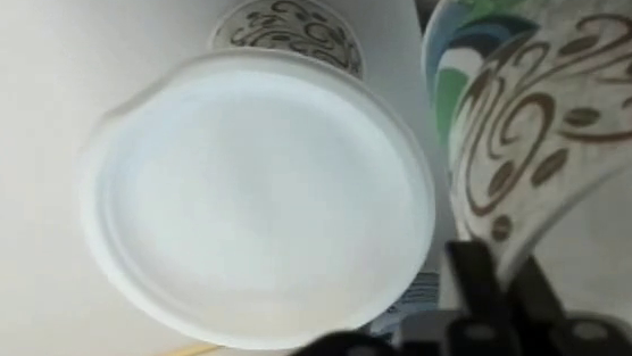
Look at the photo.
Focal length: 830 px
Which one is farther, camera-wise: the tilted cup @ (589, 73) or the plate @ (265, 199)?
Of the tilted cup @ (589, 73) and the plate @ (265, 199), the camera is farther from the plate.
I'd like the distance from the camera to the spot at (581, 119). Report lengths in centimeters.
The spot at (581, 119) is at a depth of 15.5 centimeters.
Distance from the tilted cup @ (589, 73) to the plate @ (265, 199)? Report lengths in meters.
The estimated distance from the tilted cup @ (589, 73) to the plate @ (265, 199) is 0.214 meters.
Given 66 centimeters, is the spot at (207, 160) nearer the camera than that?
Yes.
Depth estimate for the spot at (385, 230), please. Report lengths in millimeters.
The spot at (385, 230) sits 354 millimeters from the camera.
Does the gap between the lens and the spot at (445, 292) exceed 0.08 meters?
Yes.
